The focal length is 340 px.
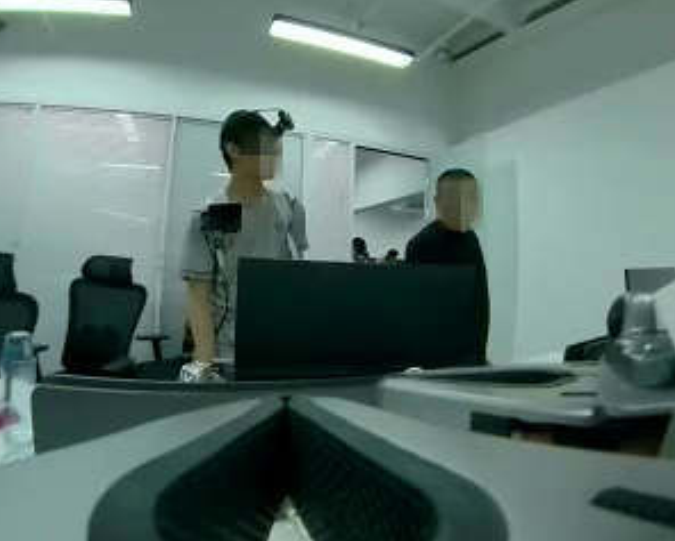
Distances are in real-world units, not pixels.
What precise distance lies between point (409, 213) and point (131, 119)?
2.729 meters

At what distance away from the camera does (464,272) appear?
34.06 inches

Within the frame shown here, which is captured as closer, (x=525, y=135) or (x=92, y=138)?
(x=92, y=138)

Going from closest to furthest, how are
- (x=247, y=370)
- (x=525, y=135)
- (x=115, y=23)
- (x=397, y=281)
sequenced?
(x=247, y=370) < (x=397, y=281) < (x=115, y=23) < (x=525, y=135)

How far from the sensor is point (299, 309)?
2.279 feet

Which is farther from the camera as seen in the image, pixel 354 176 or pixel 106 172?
pixel 354 176

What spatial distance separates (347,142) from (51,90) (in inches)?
104.35

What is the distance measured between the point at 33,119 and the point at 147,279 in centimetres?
163.3

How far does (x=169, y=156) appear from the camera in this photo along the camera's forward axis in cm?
239.4

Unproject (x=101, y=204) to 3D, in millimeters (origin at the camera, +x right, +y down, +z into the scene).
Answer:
(-1787, -479, 2196)

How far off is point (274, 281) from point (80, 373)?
5.481 ft

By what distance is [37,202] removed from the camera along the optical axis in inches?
77.87

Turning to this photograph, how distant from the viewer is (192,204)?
8.180ft

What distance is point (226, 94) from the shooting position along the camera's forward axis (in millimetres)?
2562

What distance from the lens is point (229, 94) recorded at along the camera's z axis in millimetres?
2569

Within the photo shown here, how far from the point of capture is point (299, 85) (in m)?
2.838

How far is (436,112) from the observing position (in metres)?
3.512

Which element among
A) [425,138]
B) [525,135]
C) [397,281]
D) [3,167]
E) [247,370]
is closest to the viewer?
[247,370]

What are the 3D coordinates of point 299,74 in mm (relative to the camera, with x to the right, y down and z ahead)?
(-302, -1798, 2831)

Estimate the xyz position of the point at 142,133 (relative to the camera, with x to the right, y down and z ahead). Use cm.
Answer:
(-152.2, -107.3, 228.8)

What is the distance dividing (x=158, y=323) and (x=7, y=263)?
5.129 feet

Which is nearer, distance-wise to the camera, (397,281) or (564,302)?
(397,281)

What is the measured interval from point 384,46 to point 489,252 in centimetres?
182.1
